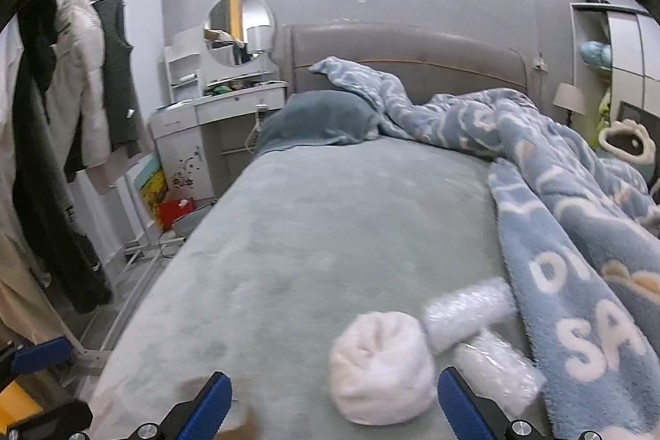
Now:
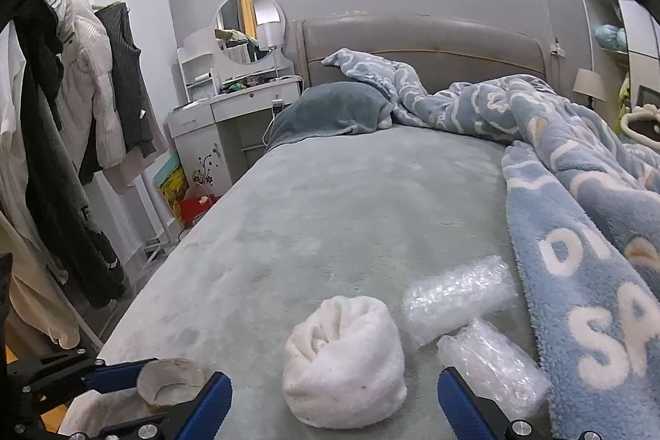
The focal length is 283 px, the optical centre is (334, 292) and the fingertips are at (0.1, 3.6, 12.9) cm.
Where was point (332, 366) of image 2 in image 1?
[386, 372]
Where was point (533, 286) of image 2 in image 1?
[526, 301]
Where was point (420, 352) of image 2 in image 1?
[439, 357]
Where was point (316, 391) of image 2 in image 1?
[373, 394]
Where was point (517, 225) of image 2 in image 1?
[510, 247]
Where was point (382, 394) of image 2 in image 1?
[421, 393]
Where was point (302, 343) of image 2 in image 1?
[351, 354]
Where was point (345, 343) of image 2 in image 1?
[395, 353]
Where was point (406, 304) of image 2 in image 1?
[426, 318]
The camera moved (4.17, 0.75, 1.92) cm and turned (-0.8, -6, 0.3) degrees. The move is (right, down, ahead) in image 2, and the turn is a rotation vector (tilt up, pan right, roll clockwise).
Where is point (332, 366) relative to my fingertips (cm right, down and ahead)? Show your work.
Match in image 1: (386, 372)
Lens distortion: small
With the camera's turn undone = (386, 372) rotated by (0.8, 6, -0.3) degrees = (418, 369)
Parallax in x = 418 − 332 = 86 px
Pixels from centre = 418 − 334 = 84 px
Depth = (focal length × move right − pixels from centre × move ahead) / parallax = (283 × 4.17 − 84 × 1.92) / 86 = (1180.11 − 161.28) / 86 = 1018.83 / 86 = 11.8 cm
Right of the camera = (x − centre x) × depth / focal length = (332 − 334) × 11.8 / 283 = -0.1 cm
Down from the camera = (y − centre y) × depth / focal length = (366 − 292) × 11.8 / 283 = 3.1 cm
From the fingertips = (right, down, depth) − fingertips = (-0.1, 3.1, 11.8) − (0.1, 3.6, 12.9) = (-0.2, -0.5, -1.1) cm
Between the fingers? yes
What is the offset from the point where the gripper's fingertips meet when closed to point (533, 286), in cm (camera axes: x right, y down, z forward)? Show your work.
Match in image 1: (526, 301)
Lens distortion: too large to triangulate
Estimated depth ≈ 14.3 cm
Right of the camera ≈ 12.3 cm
Down from the camera ≈ -0.4 cm
From the fingertips = (right, down, depth) − fingertips = (12.3, -0.4, 14.3) − (0.1, 3.6, 12.9) = (12.2, -4.0, 1.4) cm
Between the fingers? no
